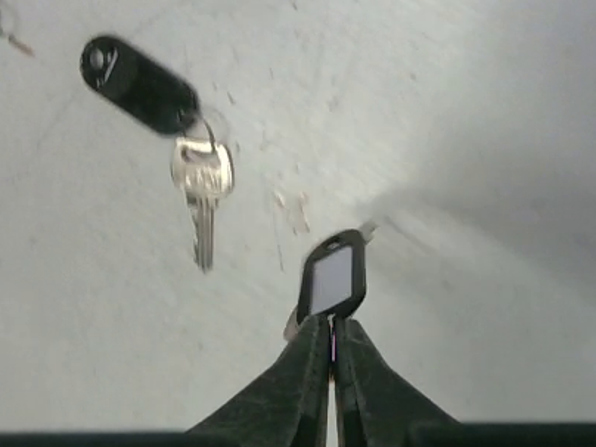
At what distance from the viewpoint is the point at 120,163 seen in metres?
0.239

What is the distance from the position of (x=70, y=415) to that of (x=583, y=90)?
281mm

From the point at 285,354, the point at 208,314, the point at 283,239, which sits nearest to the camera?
the point at 285,354

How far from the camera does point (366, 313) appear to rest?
0.221 metres

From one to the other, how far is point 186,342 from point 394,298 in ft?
0.325

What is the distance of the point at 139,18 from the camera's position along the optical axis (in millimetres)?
215

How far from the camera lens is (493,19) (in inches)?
6.78

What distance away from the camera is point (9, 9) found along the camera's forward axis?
23.3 cm

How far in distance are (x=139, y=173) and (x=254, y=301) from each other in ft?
0.225

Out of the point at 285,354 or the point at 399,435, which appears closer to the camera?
the point at 399,435

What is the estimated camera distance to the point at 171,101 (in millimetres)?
217

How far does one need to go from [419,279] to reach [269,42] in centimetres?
9.8

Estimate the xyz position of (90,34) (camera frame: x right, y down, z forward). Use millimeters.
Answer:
(-76, -70, 224)

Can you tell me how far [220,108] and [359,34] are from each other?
5.7cm

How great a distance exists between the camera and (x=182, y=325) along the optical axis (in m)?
0.256

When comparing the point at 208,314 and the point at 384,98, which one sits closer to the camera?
the point at 384,98

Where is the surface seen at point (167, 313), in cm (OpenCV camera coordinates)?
(-5.7, 4.0, 25.7)

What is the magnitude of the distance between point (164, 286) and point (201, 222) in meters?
0.038

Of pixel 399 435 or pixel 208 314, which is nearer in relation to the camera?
pixel 399 435

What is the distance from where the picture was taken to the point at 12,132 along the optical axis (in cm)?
25.3

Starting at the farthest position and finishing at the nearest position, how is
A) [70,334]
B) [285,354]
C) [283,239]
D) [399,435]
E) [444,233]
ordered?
[70,334], [283,239], [444,233], [285,354], [399,435]

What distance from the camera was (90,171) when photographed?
24.6 cm

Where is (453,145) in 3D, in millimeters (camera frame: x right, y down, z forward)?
(51, -25, 189)
